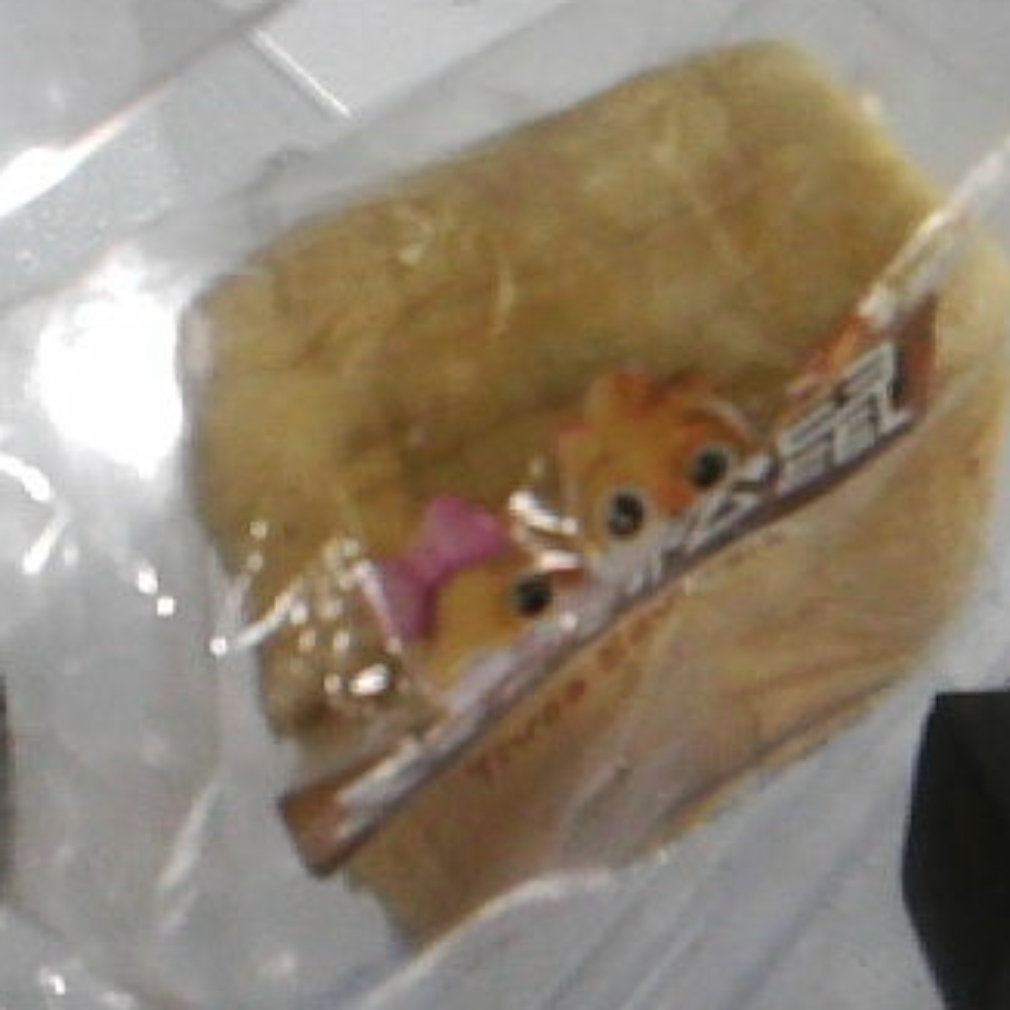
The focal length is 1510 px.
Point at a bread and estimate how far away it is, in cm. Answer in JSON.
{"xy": [474, 396], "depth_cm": 15.2}
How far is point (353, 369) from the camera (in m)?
0.158
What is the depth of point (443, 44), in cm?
35.2
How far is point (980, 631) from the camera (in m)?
0.310
